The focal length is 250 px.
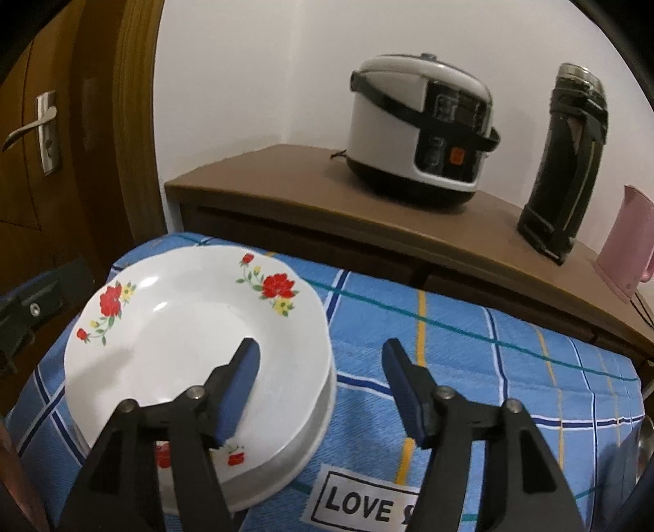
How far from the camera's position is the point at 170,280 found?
17.4 cm

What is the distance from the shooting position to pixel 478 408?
0.216ft

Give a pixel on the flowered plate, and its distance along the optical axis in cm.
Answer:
(184,327), 16.1 cm

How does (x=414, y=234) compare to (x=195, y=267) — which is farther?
(x=414, y=234)

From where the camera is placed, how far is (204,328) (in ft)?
0.540

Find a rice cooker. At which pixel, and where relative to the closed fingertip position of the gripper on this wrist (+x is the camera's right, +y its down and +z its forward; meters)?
(417,131), offset (0.110, -0.204, 0.102)

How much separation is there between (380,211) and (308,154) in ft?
1.007

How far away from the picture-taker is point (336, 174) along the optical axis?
14.78 inches

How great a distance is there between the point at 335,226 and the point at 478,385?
206 mm

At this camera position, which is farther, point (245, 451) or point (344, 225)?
point (344, 225)

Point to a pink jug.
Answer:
[626, 250]

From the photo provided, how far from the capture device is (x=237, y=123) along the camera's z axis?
15.87 inches

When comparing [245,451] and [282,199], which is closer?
[245,451]

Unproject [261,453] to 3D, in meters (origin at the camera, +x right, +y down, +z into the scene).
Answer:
(-0.024, 0.073, 0.085)

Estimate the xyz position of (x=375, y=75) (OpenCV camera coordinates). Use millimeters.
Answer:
(68, -248, 223)

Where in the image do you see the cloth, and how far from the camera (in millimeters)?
(491,368), 163 millimeters

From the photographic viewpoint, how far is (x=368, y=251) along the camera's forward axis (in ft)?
0.888

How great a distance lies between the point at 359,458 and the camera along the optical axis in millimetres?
114

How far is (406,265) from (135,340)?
26.6 centimetres

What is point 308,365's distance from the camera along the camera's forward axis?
0.408 ft

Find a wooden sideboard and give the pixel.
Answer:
(286, 172)

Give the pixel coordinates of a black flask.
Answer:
(568, 164)

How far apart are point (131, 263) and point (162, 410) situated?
0.780ft
